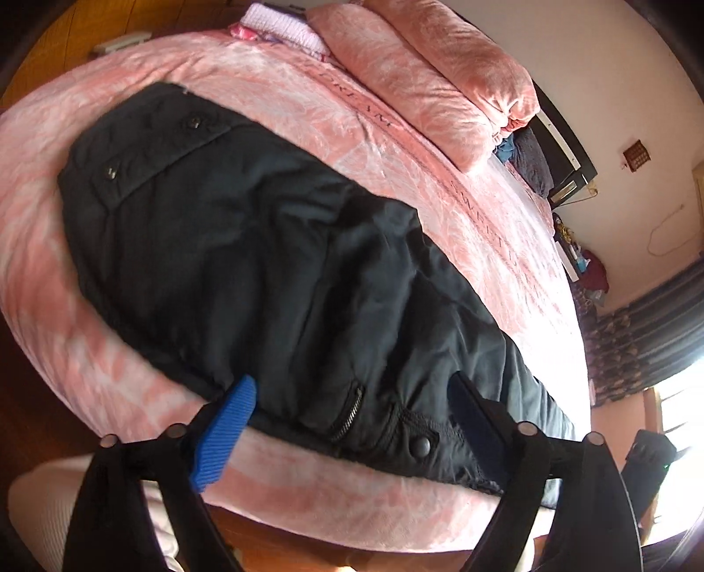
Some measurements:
Operator: Which of these is closer to the viewer: the surface at [386, 109] or the surface at [547, 432]? Use a full sentence.
Robot: Of the surface at [547, 432] and the surface at [386, 109], the one nearer the lens is the surface at [547, 432].
Operator: Can you measure the surface at [547, 432] to the surface at [386, 375] in centimetres? Roughly is fine. Use a full sentence.
Robot: The distance from the surface at [547, 432] to the surface at [386, 375] is 35 cm.
Operator: How far apart are the surface at [321, 370] and the surface at [477, 502] in real space, point to point in centimetres? Roughly is fine. Use a full sentence.
Robot: The real-world distance between the surface at [321, 370] and the surface at [477, 502] is approximately 25 cm.
Operator: how far is the surface at [386, 109] from the surface at [285, 397] in real life
(in centimetres) Roughly is fine. Use a full sentence.
Robot: A straight line from the surface at [285, 397] to the surface at [386, 109] would be 64 cm long.
Operator: Is the surface at [285, 397] more in the foreground than the surface at [386, 375]?
Robot: Yep
Operator: Compute the depth of the surface at [197, 246] in camera coordinates. (in centimetres) Roughly is fine. Use a full sentence.
Robot: Relative to the camera, the surface at [197, 246] sits at a depth of 15 cm.
